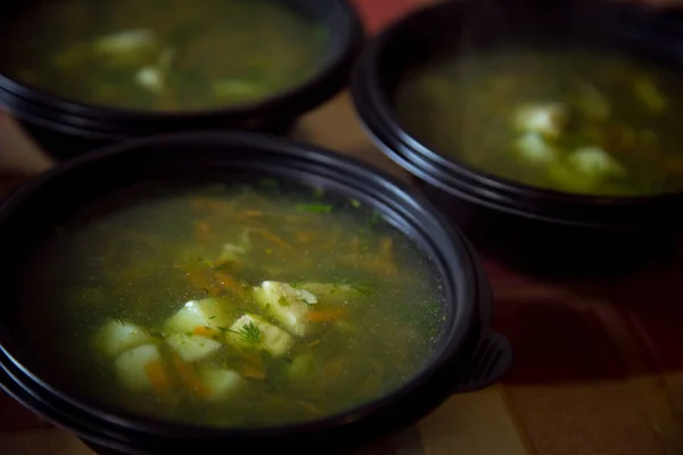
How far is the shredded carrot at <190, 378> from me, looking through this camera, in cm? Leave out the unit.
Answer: 40.0
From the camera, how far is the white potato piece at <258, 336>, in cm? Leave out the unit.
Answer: 41.3
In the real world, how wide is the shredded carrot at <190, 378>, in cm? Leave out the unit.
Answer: 0.5
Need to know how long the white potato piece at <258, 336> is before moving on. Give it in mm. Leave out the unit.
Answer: 21
